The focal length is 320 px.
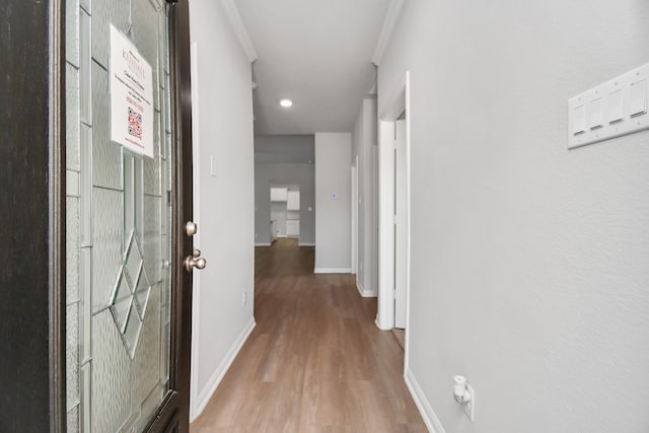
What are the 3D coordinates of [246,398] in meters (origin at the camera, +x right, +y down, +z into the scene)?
(-0.46, 1.07, 1.91)

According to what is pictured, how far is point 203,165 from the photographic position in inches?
71.3

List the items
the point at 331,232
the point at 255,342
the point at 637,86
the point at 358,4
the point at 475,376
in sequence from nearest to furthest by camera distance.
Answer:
the point at 637,86 → the point at 475,376 → the point at 358,4 → the point at 255,342 → the point at 331,232

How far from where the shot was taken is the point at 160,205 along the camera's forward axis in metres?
0.97

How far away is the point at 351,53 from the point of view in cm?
301

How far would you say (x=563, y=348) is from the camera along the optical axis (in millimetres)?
747

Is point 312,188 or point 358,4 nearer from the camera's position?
point 358,4

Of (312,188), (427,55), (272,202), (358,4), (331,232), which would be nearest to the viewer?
(427,55)

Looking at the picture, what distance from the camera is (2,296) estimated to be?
0.44 m

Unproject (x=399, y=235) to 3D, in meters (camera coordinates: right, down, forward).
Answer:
(0.70, 0.18, 3.03)

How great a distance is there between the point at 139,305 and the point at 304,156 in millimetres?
8403

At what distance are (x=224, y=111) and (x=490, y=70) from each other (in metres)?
1.72

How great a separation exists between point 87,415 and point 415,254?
1628mm

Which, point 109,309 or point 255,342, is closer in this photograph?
point 109,309

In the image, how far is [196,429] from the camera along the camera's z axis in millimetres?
1617

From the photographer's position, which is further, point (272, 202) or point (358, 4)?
point (272, 202)

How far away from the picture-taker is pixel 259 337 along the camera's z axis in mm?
2873

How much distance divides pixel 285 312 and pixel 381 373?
1.60 metres

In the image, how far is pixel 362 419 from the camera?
67.4 inches

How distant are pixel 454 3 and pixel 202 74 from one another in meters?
1.32

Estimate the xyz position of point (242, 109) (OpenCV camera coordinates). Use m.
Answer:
(-0.69, -0.91, 2.74)

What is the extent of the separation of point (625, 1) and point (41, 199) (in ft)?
3.46

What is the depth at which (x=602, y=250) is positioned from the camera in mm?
645
